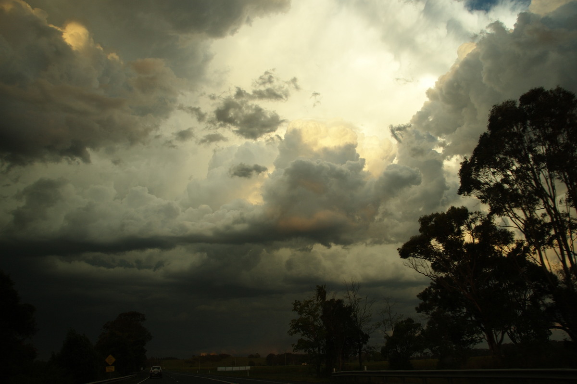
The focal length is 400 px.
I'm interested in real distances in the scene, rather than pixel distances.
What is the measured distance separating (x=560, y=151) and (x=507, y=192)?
467 centimetres

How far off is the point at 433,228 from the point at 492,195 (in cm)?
717

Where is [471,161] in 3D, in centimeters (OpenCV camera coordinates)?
(1514, -249, 3288)

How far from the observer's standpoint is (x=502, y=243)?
34000 millimetres

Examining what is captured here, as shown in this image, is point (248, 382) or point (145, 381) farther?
point (145, 381)

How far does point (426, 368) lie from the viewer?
43.5 m

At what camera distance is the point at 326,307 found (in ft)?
184

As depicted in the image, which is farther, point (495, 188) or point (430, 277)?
point (430, 277)

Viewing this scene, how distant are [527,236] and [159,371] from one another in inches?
1991

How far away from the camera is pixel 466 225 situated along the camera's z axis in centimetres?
3628

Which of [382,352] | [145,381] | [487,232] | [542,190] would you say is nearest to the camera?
[542,190]

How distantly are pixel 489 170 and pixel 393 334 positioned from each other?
40.8m

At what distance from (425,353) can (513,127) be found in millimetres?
48993

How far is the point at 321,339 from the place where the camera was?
178 ft

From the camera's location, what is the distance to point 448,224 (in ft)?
121

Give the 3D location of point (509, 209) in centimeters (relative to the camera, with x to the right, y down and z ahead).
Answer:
(1723, 137, 3091)

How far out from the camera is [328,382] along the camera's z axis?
31.2 meters

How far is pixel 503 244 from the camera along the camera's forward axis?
111ft

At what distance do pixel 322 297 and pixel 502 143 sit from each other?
33.9 m

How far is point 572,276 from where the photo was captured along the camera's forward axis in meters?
27.7

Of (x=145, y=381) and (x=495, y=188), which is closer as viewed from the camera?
(x=495, y=188)

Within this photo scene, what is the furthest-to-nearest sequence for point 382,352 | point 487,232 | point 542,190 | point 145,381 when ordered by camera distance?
point 382,352, point 145,381, point 487,232, point 542,190

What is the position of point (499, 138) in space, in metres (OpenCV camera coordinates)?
(16.16, -4.11, 30.45)
